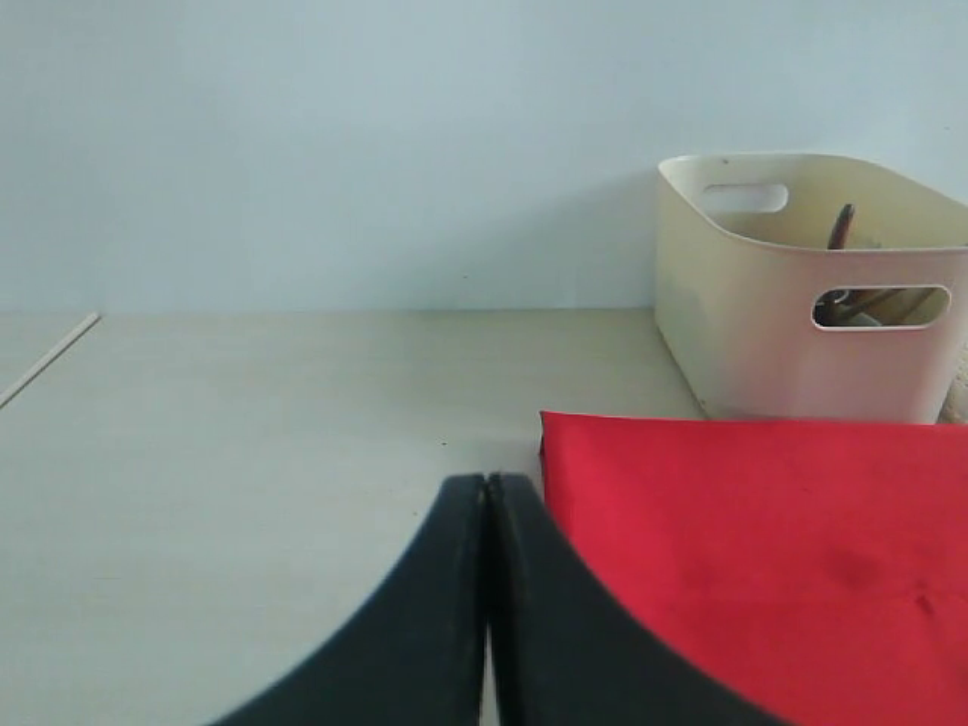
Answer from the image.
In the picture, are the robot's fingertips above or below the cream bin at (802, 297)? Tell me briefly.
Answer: The robot's fingertips appear below the cream bin at (802, 297) in the picture.
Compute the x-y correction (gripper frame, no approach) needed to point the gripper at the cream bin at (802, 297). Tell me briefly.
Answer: You'd move 7.2 inches right and 2.4 inches down.
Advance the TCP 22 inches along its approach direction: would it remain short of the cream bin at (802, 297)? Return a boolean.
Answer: false
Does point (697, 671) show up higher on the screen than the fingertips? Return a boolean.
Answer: False.
